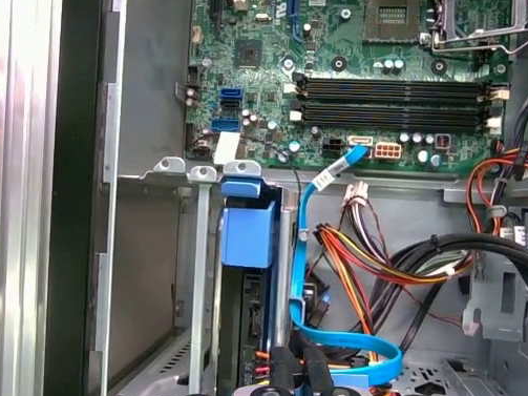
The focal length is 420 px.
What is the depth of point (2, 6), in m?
0.378
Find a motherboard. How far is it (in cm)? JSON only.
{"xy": [321, 55], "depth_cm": 32.8}
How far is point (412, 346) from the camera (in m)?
0.334
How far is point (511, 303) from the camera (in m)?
0.271
